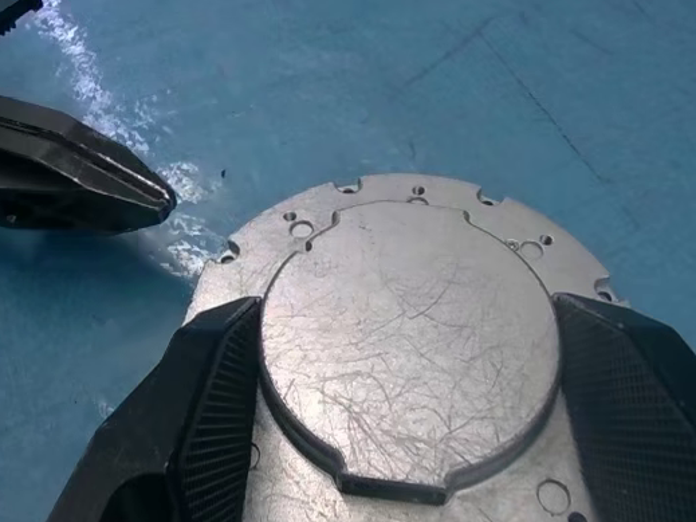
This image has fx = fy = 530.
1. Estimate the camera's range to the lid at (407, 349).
9.7cm
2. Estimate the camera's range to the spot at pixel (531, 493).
8.5cm
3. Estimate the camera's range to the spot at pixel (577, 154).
19.9cm
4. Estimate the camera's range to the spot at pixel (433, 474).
8.2cm
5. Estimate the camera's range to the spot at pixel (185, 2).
24.4cm
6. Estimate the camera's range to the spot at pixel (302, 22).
23.7cm
